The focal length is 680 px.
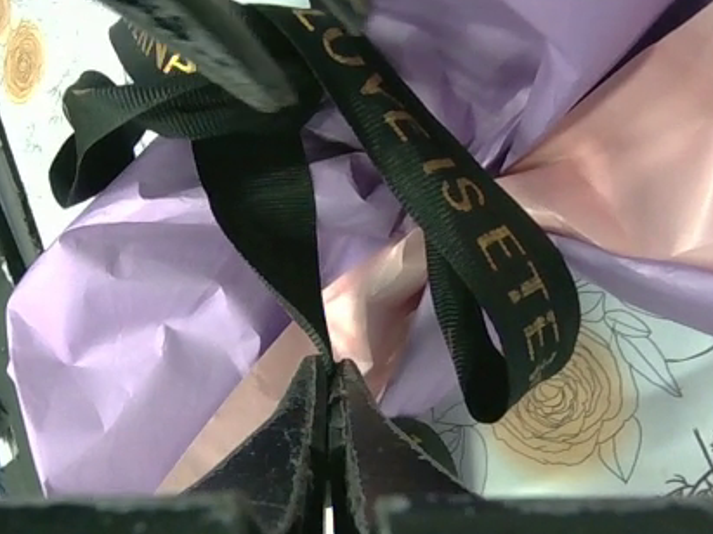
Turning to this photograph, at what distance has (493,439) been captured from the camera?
0.183 m

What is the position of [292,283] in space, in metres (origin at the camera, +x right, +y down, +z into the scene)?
(-0.013, 0.003, 0.142)

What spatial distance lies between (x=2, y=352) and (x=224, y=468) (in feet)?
0.951

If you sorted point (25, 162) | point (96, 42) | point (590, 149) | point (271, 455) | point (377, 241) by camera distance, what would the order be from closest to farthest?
point (271, 455), point (590, 149), point (377, 241), point (96, 42), point (25, 162)

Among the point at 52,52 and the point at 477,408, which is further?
the point at 52,52

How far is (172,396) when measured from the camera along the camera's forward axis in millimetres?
164

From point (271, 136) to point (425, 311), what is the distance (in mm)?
51

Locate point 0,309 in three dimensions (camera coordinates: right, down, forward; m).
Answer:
(-0.176, 0.021, 0.329)

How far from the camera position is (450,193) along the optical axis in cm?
11.7

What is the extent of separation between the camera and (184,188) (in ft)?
0.468

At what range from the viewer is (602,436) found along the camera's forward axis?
16.7 centimetres

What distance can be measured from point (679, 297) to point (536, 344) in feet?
0.079

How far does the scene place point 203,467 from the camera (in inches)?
5.63

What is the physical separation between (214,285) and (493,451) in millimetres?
87

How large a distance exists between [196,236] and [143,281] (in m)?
0.019

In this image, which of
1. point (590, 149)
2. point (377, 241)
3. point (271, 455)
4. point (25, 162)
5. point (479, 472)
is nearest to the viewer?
point (271, 455)

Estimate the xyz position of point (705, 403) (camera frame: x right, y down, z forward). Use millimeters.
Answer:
(79, 31, 155)

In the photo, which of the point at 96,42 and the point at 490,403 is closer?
the point at 490,403

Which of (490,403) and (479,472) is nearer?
(490,403)

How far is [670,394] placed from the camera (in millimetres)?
159

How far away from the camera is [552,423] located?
17.4 centimetres

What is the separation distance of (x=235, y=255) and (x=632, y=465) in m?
0.108

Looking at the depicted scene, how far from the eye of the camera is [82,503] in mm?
33
